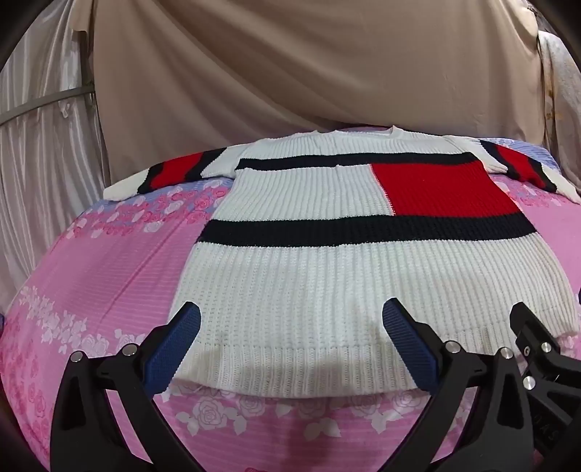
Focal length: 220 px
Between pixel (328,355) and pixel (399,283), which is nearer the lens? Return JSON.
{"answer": "pixel (328,355)"}
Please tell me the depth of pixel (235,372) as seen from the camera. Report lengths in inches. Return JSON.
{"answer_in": 4.5}
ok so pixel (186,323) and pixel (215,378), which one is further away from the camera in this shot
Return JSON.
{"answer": "pixel (215,378)"}
